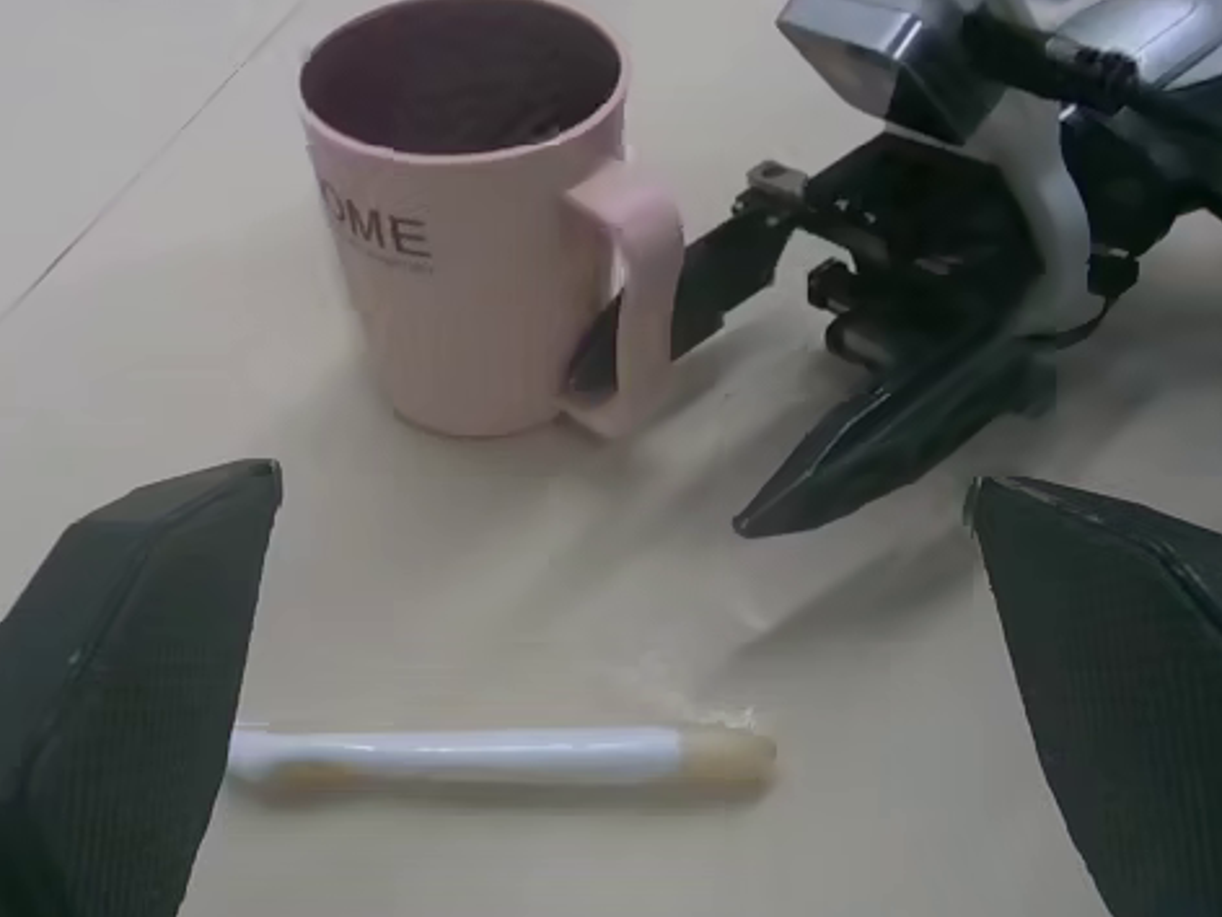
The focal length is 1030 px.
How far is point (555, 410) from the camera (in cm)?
29.5
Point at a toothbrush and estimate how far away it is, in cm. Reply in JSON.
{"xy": [495, 752], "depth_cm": 23.2}
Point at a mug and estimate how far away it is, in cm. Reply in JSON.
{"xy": [469, 203], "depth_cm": 23.1}
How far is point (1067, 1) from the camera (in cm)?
46.0
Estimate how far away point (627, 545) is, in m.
0.271
